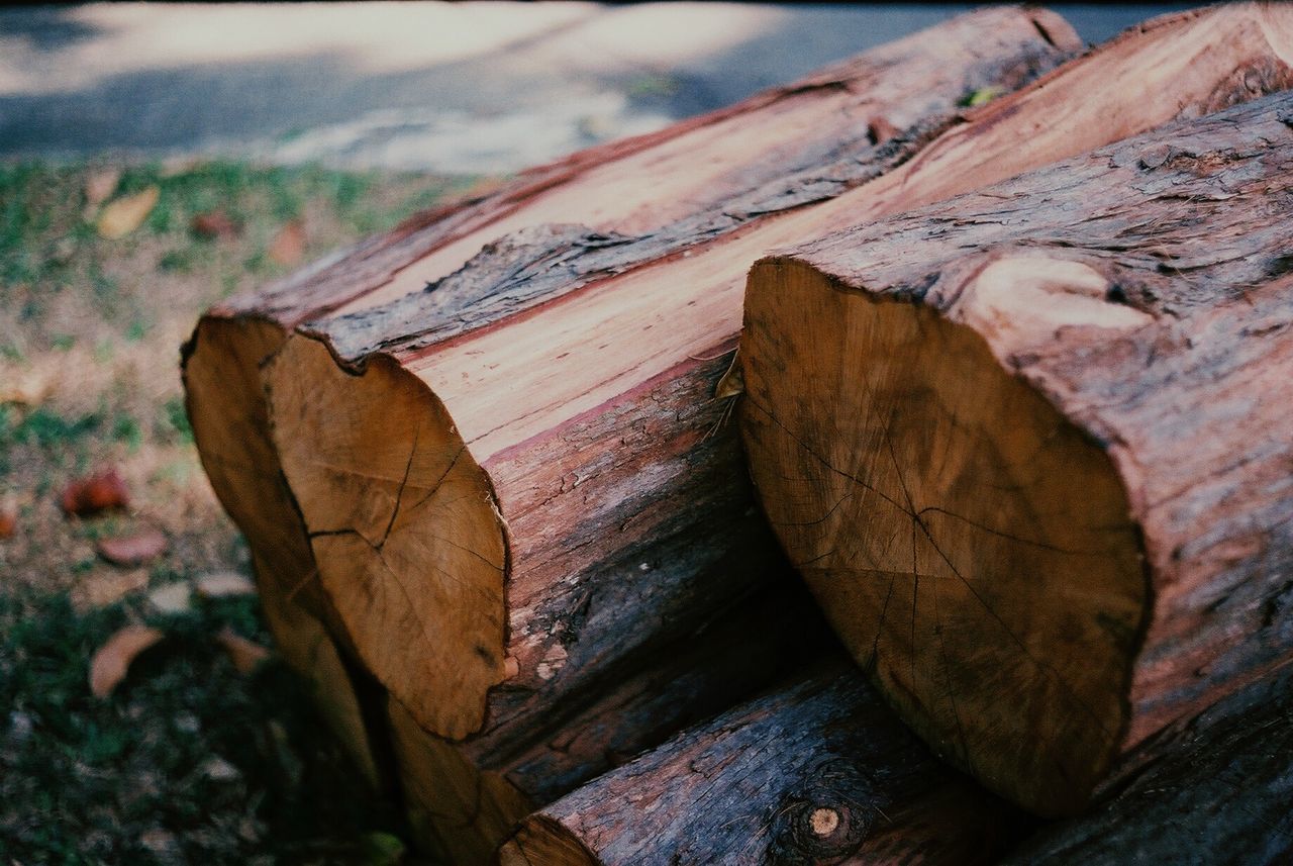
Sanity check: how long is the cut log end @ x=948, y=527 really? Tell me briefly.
close to 13.4 inches
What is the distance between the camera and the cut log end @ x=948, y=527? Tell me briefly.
Around 33.0 inches.
